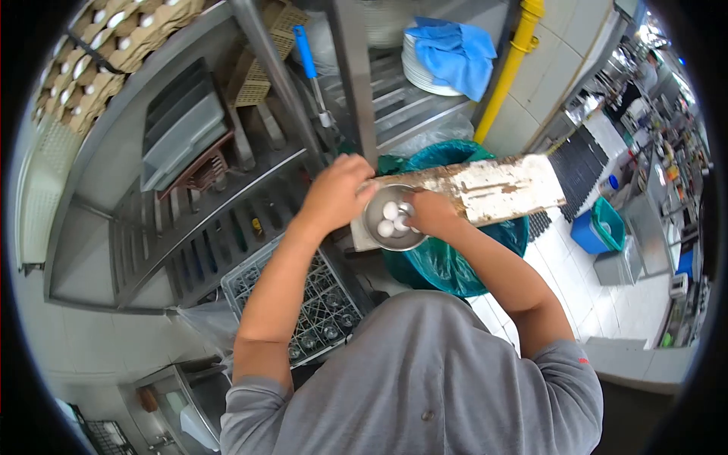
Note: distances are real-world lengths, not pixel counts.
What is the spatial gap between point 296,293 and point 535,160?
32.73 inches

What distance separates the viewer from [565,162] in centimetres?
153.2

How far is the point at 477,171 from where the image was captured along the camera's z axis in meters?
0.646

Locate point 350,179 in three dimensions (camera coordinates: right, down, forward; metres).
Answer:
(-0.019, -0.068, 0.364)

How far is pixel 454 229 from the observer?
0.419m

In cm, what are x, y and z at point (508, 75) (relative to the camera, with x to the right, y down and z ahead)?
(43.1, -43.3, 48.2)

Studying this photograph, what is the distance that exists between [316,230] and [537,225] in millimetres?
1799

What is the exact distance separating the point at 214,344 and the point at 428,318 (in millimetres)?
1307

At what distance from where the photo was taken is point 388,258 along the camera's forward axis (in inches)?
30.07

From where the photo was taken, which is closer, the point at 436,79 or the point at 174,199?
the point at 436,79

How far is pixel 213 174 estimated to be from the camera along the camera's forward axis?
60.0cm

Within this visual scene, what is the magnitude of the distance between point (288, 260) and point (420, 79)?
1.905ft

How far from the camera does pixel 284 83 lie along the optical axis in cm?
35.5

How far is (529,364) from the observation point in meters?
0.190

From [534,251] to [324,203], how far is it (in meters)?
1.730

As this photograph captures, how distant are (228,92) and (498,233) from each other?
99.8 cm

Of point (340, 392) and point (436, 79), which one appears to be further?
point (436, 79)

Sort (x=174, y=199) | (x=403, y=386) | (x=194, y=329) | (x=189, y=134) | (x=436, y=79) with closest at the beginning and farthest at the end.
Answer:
1. (x=403, y=386)
2. (x=189, y=134)
3. (x=436, y=79)
4. (x=174, y=199)
5. (x=194, y=329)

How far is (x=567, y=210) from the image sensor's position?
1.438 metres

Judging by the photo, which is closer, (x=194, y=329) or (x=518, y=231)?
(x=518, y=231)

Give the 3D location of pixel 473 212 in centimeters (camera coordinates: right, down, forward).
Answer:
(31.8, -2.9, 61.3)

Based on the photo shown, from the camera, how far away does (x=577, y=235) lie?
4.346 ft

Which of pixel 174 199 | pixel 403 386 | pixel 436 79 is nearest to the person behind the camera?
pixel 403 386
